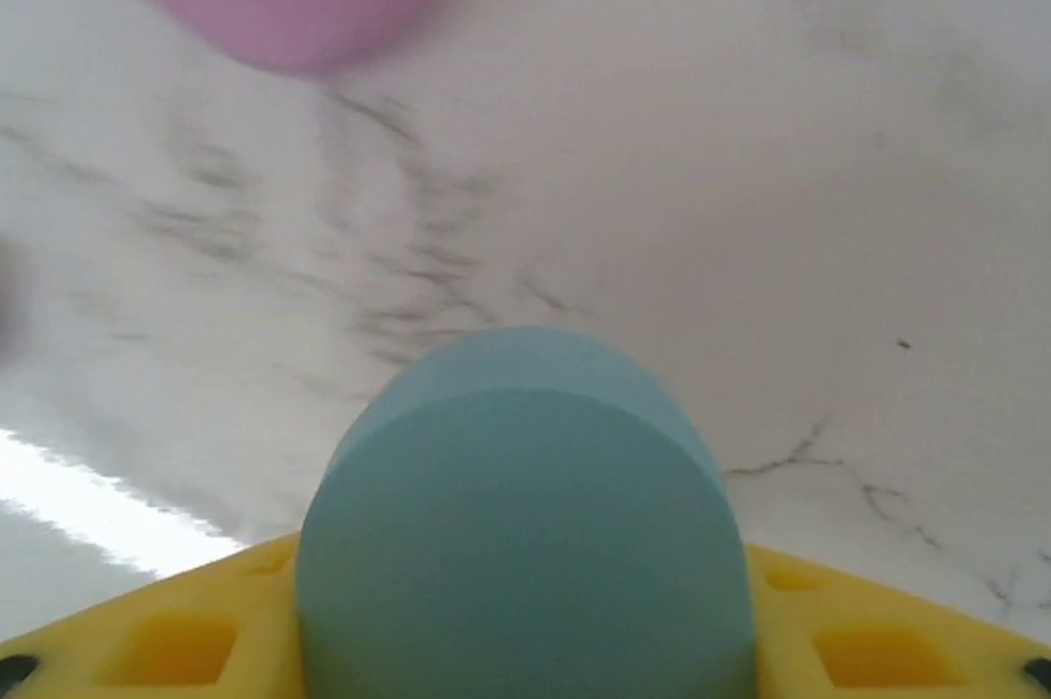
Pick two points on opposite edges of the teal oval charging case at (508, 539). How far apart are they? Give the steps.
True size ≈ 3.7 cm
Opposite edges: (302, 539), (740, 539)
Size in the image = 740 − 302 = 438 px
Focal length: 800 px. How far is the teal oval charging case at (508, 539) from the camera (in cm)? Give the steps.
Distance = focal length × true size ÷ size in the image = 800 × 3.7 ÷ 438 = 6.8 cm
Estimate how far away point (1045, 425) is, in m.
0.123
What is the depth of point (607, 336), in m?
0.124
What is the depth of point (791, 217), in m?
0.122
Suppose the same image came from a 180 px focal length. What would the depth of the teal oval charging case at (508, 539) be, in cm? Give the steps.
Distance = focal length × true size ÷ size in the image = 180 × 3.7 ÷ 438 = 1.5 cm
